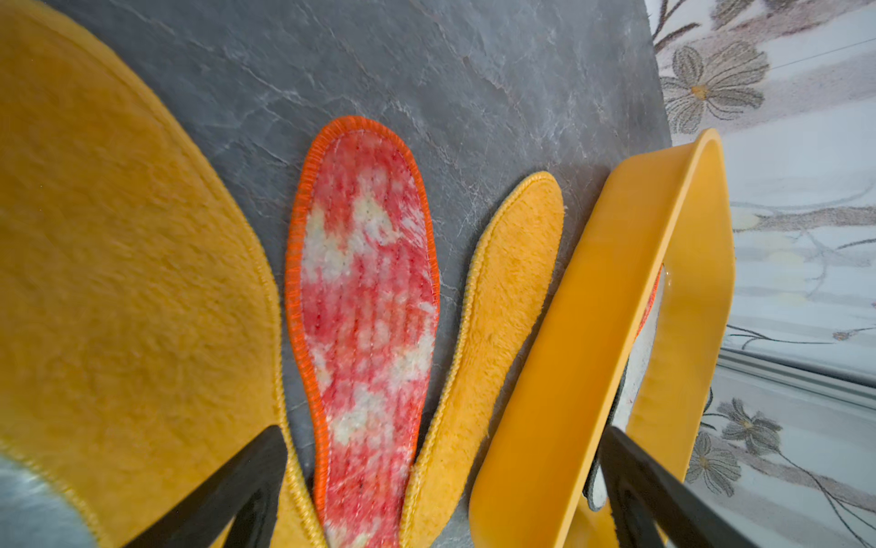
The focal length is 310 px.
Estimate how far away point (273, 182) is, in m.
0.115
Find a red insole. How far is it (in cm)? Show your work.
Location: (360, 257)
Opposite edges: (290, 334), (435, 329)
Span in the image = √((435 − 290)² + (334 − 329)²) = 145 px
Real span ≈ 6.8 cm
Depth = focal length × real span ÷ span in the image = 310 × 6.8 ÷ 145 = 14.5 cm
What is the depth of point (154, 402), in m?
0.096
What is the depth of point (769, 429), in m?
0.589
